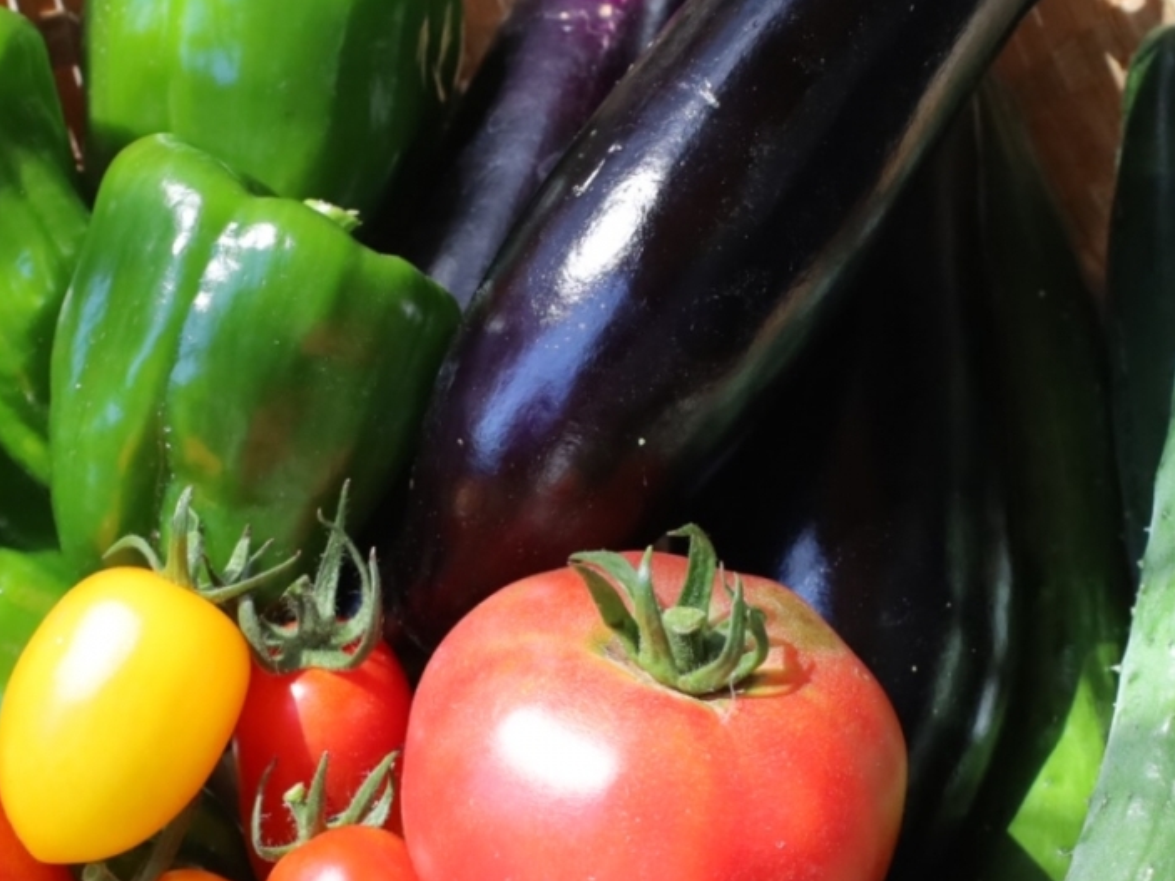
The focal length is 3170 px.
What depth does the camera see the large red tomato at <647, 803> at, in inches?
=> roughly 16.3 inches
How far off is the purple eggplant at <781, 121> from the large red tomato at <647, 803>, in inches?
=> roughly 4.4 inches
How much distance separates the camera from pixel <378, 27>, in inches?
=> roughly 20.2 inches
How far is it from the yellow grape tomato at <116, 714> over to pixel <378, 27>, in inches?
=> roughly 5.1 inches
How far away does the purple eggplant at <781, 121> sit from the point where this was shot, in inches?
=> roughly 18.4 inches
